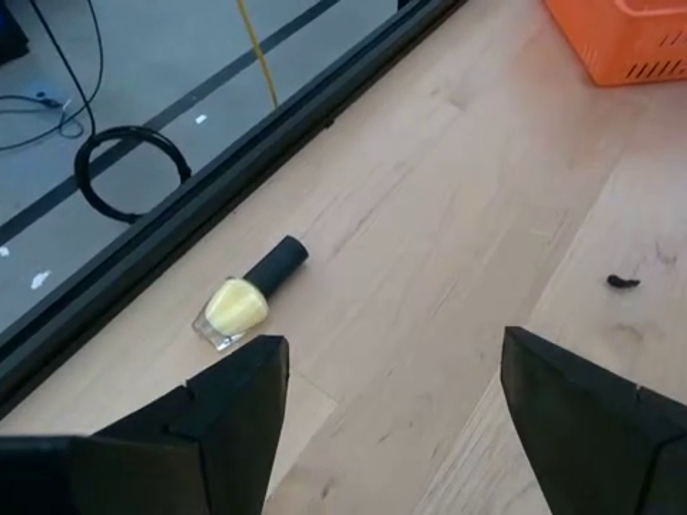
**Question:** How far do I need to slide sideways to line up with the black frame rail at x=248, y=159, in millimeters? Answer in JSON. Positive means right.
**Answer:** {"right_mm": -66}

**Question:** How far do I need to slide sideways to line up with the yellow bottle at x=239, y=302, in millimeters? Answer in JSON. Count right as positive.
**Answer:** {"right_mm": -59}

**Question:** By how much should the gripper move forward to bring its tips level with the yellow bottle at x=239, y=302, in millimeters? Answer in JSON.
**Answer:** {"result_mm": 90}

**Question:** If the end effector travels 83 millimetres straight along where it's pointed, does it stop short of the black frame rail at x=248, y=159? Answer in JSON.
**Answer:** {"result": true}

